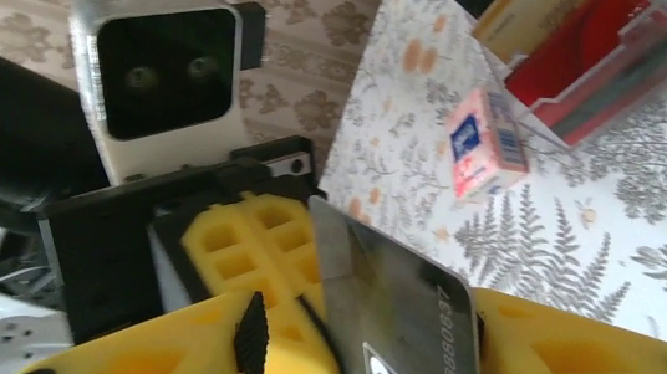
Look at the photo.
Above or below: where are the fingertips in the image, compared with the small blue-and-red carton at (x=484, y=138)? below
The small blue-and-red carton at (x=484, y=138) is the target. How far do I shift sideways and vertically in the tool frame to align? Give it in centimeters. 9.4 cm right, then 8.3 cm down
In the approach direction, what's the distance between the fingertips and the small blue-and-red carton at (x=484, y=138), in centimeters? approximately 24.0 cm
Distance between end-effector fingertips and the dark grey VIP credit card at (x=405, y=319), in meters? approximately 0.014 m
